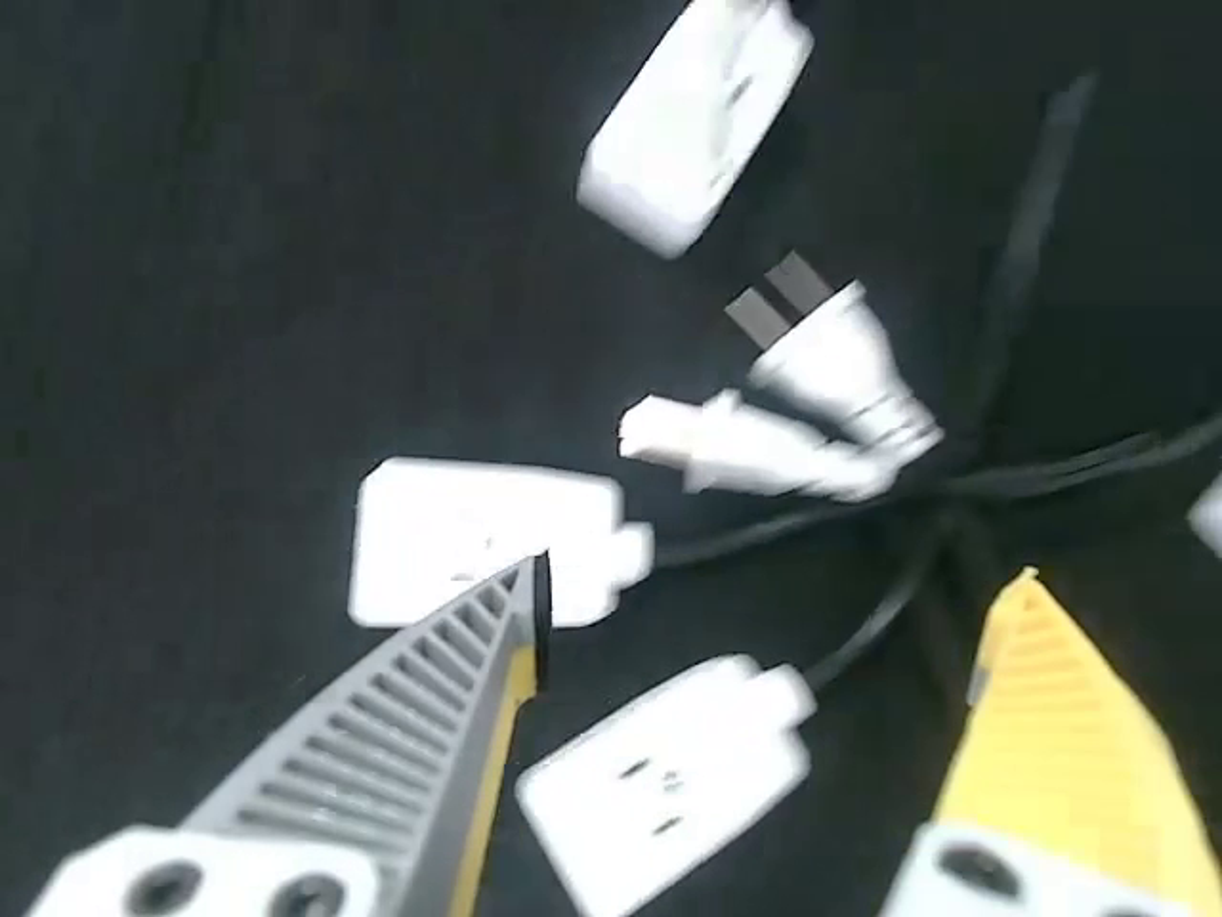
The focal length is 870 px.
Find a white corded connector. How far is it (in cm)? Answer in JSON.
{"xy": [728, 444], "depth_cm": 17.5}
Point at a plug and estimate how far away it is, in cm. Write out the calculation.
Position in the image: (652, 791)
Edge pixels: (632, 703), (723, 845)
Span in the image = √((723 - 632)² + (845 - 703)²) = 169 px
Actual span ≈ 3.0 cm
Depth = focal length · actual span / span in the image = 870 · 3.0 / 169 = 15.4 cm
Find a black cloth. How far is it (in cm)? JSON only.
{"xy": [302, 256], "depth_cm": 19.2}
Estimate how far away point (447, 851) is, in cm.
8.4
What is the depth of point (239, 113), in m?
0.195
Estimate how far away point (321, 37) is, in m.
0.200
